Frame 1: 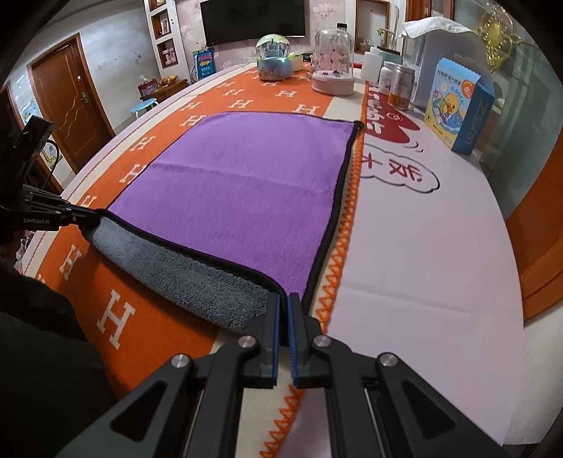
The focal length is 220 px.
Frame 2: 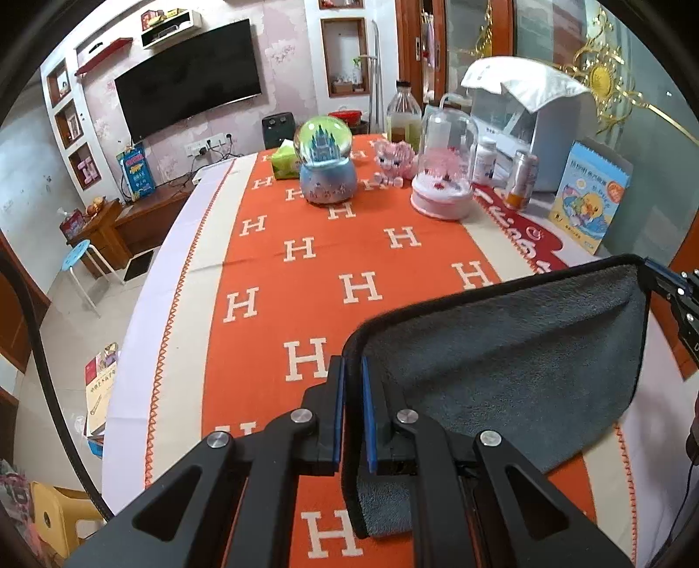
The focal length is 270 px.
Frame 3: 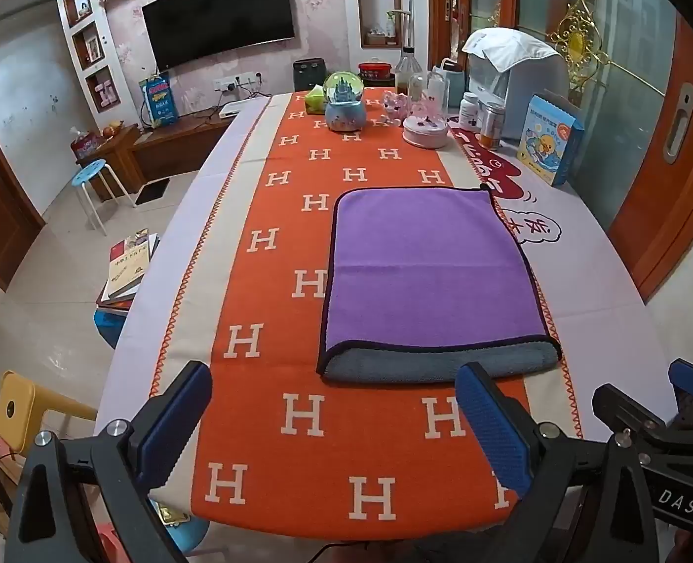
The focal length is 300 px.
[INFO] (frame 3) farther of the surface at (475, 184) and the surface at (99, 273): surface at (99, 273)
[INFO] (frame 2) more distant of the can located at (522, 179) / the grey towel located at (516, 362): can
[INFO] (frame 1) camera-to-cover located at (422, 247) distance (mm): 182
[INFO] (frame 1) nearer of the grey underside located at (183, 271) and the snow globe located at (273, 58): grey underside
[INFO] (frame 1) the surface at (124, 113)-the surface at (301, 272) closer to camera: surface at (301, 272)
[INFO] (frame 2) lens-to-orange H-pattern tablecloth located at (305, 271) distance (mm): 349
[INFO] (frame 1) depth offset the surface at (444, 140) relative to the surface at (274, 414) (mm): 187
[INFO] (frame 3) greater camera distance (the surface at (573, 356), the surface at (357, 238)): surface at (357, 238)
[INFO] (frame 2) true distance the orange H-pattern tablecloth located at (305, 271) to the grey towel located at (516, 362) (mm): 268
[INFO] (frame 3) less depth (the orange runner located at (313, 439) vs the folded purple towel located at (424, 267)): orange runner
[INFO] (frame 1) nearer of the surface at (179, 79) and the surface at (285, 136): surface at (285, 136)
